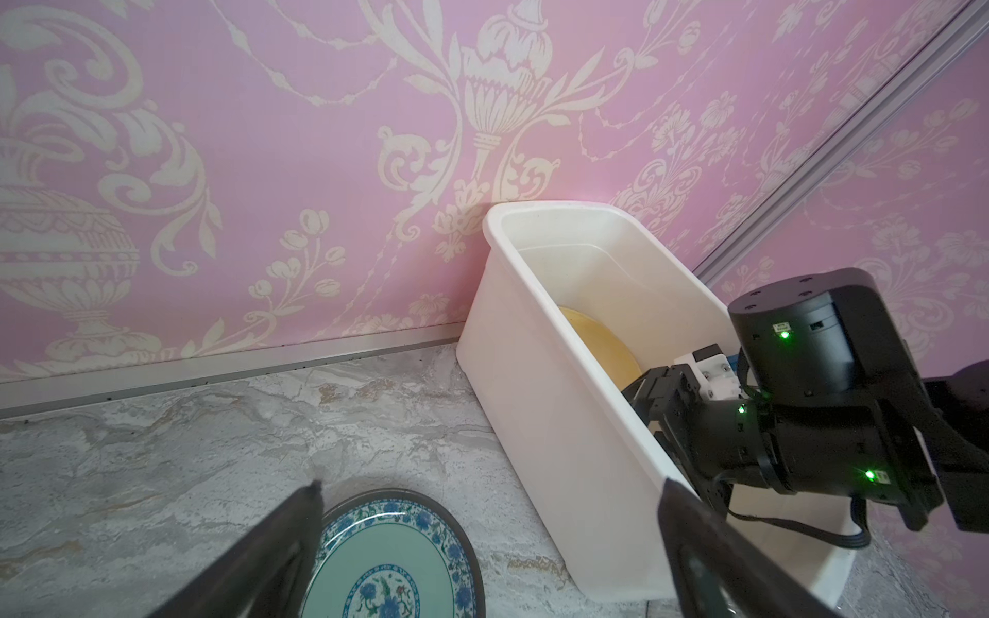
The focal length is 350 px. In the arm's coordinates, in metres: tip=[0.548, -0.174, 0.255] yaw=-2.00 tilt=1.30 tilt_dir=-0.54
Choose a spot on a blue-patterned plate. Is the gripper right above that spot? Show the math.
Blue-patterned plate: pixel (396, 561)
Going straight down, the gripper lands: below the image
Offset right in the image ~ 0.016 m
Offset up in the image ~ 0.035 m
Image right, in the arm's axes = (cos(yaw), sin(yaw)) = (cos(-2.00), sin(-2.00)) = (-0.416, -0.909)
Image up, in the arm's axes = (-sin(yaw), cos(yaw)) = (0.909, -0.416)
Move = offset right * image right + offset up * image up = 0.016 * (-0.416, -0.909) + 0.035 * (0.909, -0.416) = (0.025, -0.029) m
Target = tip + move = (0.548, -0.174) + (0.025, -0.029) = (0.573, -0.203) m
Distance to move = sqrt(0.025**2 + (-0.029)**2) = 0.038 m
Lined up (within 0.02 m)? 0.038 >= 0.02, so no
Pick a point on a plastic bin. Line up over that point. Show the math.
Plastic bin: pixel (575, 256)
Going straight down, the gripper lands: below the image
Offset right in the image ~ 0.166 m
Offset up in the image ~ 0.325 m
Image right, in the arm's axes = (cos(yaw), sin(yaw)) = (cos(-2.00), sin(-2.00)) = (-0.416, -0.909)
Image up, in the arm's axes = (-sin(yaw), cos(yaw)) = (0.909, -0.416)
Move = offset right * image right + offset up * image up = 0.166 * (-0.416, -0.909) + 0.325 * (0.909, -0.416) = (0.226, -0.286) m
Target = tip + move = (0.548, -0.174) + (0.226, -0.286) = (0.774, -0.460) m
Distance to move = sqrt(0.226**2 + (-0.286)**2) = 0.365 m
Already lined up (within 0.02 m)? 0.365 >= 0.02, so no
